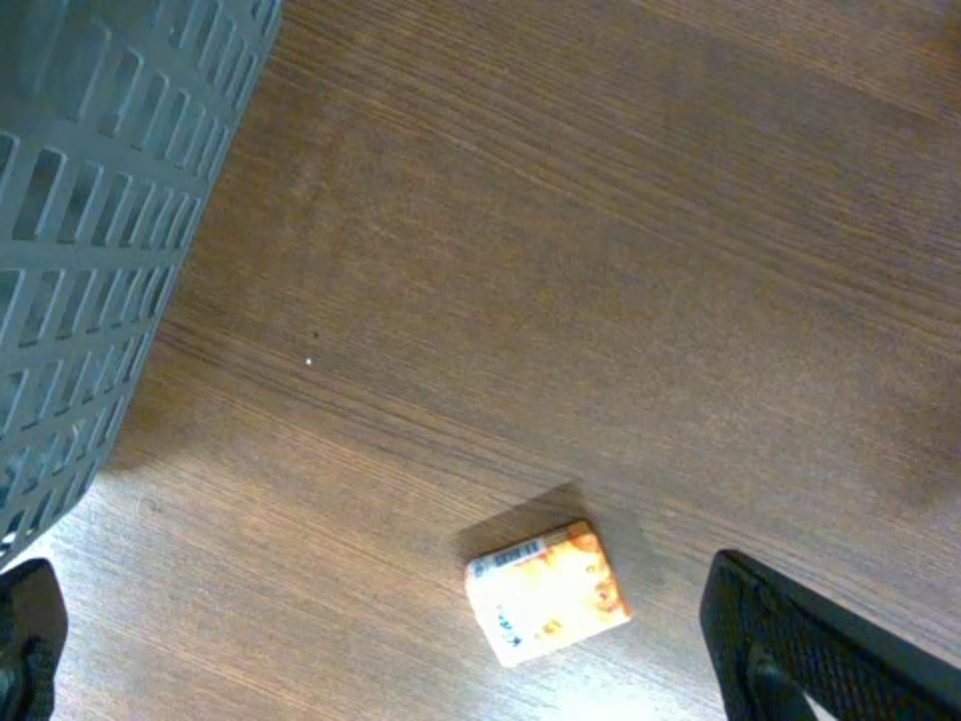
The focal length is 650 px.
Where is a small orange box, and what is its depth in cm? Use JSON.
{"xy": [543, 593], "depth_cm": 35.0}
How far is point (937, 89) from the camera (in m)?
0.33
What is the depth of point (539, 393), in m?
0.36
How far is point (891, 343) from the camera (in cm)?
34.5
